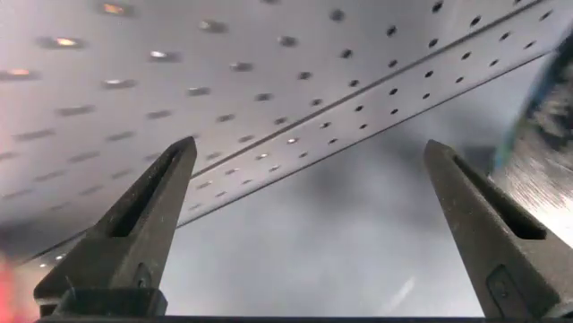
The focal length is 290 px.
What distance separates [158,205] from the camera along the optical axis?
0.293 ft

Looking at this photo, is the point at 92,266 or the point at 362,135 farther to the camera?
the point at 362,135

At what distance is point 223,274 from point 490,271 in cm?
19.1

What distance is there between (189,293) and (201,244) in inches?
1.51

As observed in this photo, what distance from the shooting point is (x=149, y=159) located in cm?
16.4

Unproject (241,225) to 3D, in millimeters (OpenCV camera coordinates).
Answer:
(-40, 51, 243)

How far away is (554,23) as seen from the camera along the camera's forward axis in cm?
21.7

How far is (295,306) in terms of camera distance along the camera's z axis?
20.8 cm

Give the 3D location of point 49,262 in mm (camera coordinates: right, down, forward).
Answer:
(-174, 71, 211)

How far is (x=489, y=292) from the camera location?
8.5 cm

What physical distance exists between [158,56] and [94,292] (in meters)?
0.089

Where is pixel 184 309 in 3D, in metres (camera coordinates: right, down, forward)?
(-0.081, 0.113, 0.228)

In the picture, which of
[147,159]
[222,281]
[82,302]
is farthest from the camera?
[222,281]

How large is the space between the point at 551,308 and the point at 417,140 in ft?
0.574

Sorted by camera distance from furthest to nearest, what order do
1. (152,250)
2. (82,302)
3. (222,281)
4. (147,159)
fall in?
(222,281) → (147,159) → (152,250) → (82,302)

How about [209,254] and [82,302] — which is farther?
[209,254]

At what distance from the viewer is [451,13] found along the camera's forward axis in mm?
170

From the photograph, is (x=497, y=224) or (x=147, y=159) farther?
(x=147, y=159)

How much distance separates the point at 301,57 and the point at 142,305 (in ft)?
0.421

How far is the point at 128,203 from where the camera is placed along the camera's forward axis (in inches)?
3.43

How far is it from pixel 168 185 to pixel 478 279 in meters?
0.101

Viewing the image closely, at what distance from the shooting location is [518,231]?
3.36 inches

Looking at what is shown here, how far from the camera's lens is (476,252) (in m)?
0.090
